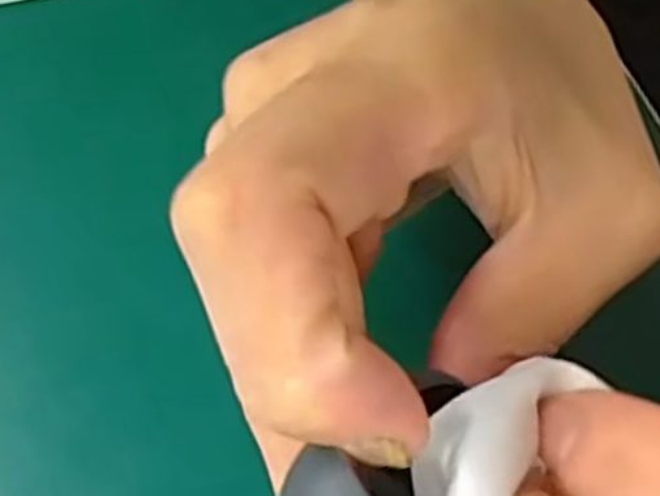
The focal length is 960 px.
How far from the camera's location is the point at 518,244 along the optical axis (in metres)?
0.16

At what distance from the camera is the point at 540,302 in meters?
0.16

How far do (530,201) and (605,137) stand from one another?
0.052 feet

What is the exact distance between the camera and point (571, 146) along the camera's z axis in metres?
0.16

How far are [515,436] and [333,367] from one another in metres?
0.04

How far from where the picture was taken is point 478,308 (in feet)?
0.53

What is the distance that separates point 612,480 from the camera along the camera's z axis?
0.12 metres

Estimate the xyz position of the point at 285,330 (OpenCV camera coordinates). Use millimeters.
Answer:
(-5, 9, 109)

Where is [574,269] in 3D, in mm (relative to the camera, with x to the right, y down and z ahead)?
(39, 4, 160)

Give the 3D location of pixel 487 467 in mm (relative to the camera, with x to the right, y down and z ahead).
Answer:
(21, 29, 128)

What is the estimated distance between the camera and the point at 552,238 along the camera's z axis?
0.16m

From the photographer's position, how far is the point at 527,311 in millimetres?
159

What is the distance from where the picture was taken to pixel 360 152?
0.12 metres

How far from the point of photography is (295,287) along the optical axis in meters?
0.11
